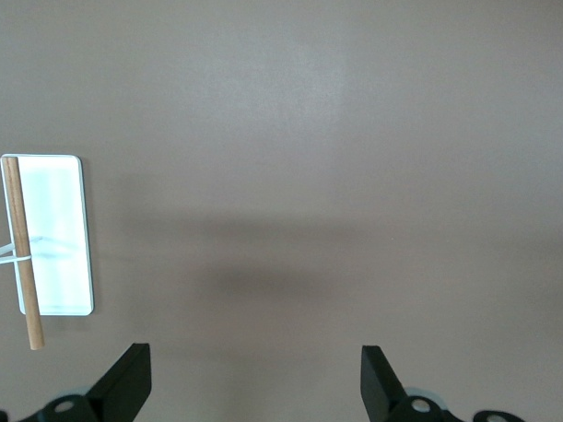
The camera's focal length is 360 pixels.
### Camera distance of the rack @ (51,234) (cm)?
51.5 cm

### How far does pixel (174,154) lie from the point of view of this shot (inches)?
19.7 in

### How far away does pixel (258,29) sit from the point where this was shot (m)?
0.474 m

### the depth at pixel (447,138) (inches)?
19.9 in

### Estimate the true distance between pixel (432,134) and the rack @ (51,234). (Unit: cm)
56.7 cm

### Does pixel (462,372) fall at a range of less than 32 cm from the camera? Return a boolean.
false

